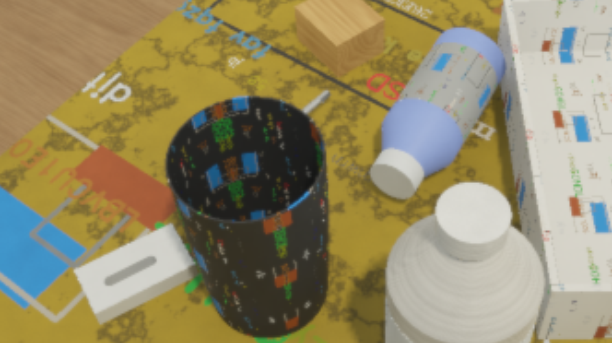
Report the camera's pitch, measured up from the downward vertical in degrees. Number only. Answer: 38
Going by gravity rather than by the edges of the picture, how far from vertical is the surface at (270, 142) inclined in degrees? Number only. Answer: 1
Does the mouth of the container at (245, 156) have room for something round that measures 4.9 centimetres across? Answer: yes
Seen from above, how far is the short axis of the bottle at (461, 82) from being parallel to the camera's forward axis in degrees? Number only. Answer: 60
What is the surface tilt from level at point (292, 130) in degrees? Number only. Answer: 89
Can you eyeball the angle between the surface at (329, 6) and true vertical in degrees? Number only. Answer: 90
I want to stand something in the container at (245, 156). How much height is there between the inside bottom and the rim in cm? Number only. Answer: 12.1
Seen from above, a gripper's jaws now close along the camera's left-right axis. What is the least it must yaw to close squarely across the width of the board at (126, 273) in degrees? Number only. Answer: 65
